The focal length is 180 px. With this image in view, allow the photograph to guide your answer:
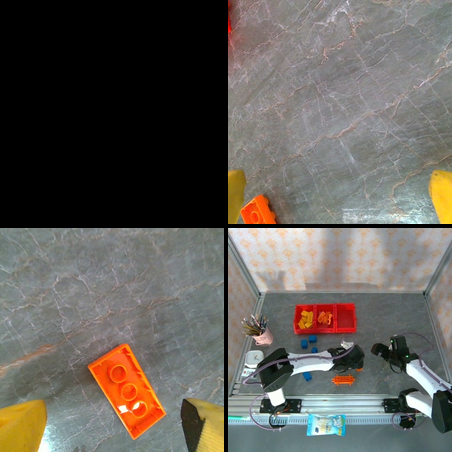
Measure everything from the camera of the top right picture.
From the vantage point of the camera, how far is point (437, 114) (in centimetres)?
11.9

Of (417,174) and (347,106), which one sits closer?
(417,174)

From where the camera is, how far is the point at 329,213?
0.517 ft

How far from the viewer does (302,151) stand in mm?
171

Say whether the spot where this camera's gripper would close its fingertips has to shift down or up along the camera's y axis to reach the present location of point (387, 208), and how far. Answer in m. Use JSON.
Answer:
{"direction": "down", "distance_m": 0.036}

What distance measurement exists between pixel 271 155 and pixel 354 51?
13.3cm

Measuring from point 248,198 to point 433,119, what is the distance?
0.693 ft

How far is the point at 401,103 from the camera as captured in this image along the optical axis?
12.9 centimetres

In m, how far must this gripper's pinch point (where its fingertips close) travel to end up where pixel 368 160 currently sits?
0.05

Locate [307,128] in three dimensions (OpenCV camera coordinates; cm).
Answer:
(-3.0, 1.5, 16.8)

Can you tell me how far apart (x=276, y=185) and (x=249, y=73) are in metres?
0.13

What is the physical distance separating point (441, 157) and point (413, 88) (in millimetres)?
48

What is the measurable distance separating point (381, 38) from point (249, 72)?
153 millimetres

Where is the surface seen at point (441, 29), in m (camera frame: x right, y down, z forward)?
(0.066, -0.053, 0.118)

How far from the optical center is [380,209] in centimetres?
13.7

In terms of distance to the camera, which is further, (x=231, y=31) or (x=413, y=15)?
(x=231, y=31)

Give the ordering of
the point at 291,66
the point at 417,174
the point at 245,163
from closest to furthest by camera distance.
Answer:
the point at 417,174
the point at 291,66
the point at 245,163

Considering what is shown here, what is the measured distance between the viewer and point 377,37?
0.450 ft

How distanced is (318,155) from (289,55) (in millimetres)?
101

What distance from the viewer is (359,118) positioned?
0.473ft

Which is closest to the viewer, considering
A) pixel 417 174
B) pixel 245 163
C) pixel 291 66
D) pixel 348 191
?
pixel 417 174

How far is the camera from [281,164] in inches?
7.21

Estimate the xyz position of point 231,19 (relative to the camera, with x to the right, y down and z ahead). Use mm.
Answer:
(-136, -115, 222)

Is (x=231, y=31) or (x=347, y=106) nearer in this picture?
(x=347, y=106)

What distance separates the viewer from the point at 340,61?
15.2 cm

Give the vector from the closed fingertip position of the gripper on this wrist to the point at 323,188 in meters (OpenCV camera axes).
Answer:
(-0.013, 0.033, 0.066)

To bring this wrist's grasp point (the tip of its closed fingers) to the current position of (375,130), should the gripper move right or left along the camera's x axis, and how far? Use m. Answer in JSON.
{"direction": "right", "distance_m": 0.028}
